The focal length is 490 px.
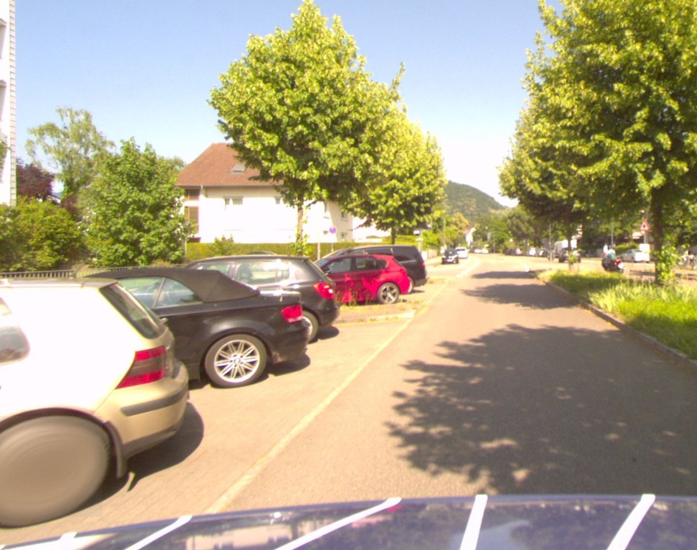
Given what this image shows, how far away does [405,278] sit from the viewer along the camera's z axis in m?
14.1

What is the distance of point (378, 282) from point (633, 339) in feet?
24.9

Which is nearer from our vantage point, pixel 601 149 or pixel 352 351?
pixel 352 351

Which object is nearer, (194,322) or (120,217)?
(194,322)

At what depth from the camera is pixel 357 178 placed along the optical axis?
11.0 metres

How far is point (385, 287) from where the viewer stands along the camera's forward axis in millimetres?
13909

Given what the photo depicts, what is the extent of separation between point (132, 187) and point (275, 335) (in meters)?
21.5

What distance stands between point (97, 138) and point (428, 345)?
58.4 metres

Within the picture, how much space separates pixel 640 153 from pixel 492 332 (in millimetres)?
4430

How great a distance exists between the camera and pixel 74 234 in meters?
23.9

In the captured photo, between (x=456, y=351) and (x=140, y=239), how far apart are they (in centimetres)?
2275

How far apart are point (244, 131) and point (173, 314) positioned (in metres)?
4.34

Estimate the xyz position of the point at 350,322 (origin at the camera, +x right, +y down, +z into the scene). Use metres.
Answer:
(0.18, 1.01, 11.04)

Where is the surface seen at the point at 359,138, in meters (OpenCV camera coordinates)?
(0.35, -2.93, 10.84)

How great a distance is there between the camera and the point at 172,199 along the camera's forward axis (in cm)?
2624

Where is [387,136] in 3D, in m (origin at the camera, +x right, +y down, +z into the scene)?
(0.97, -3.16, 11.33)

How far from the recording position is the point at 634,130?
790 cm

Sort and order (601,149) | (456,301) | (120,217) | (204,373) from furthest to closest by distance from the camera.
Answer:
(120,217), (456,301), (601,149), (204,373)

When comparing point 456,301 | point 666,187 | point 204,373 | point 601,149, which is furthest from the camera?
point 456,301

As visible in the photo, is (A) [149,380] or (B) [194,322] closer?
(A) [149,380]

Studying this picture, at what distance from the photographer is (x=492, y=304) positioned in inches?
537

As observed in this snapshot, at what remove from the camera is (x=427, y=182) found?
69.8ft

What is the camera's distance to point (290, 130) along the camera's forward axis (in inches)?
438
